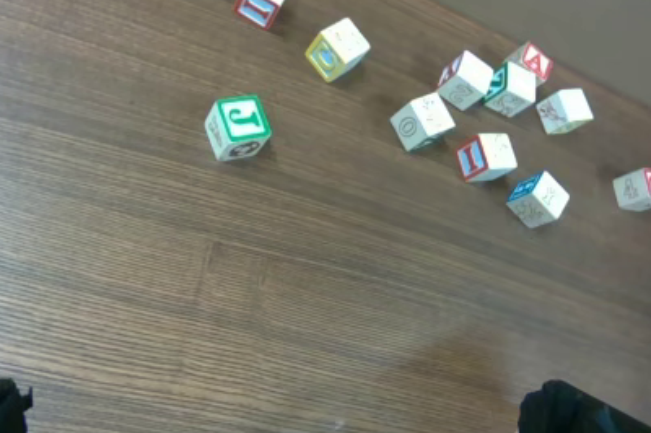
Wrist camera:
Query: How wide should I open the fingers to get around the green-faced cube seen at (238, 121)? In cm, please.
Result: It's about 3.9 centimeters across.
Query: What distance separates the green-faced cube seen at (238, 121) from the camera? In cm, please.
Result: 32.9 centimeters from the camera.
